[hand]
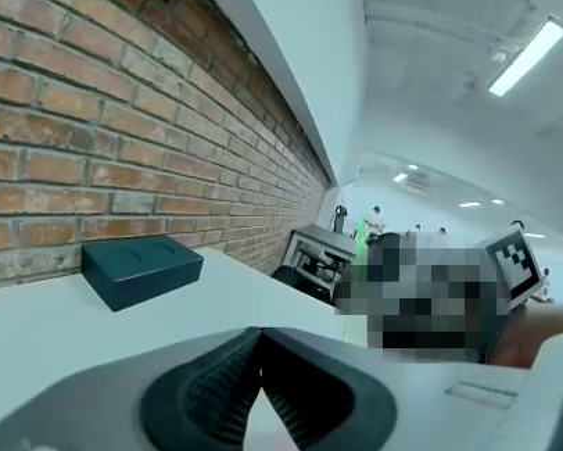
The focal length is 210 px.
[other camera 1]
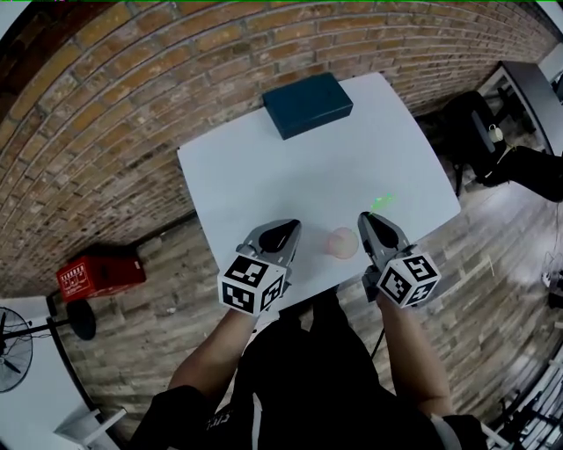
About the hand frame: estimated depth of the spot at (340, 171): 2655 millimeters
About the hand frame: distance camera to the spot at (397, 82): 2551 millimeters
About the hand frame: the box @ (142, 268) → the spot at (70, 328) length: 168 millimeters
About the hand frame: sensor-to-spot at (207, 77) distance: 475 millimeters
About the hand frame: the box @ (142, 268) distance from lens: 345 millimeters
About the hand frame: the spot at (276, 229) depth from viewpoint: 1528 millimeters
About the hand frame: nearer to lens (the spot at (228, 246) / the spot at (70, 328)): The spot at (70, 328)
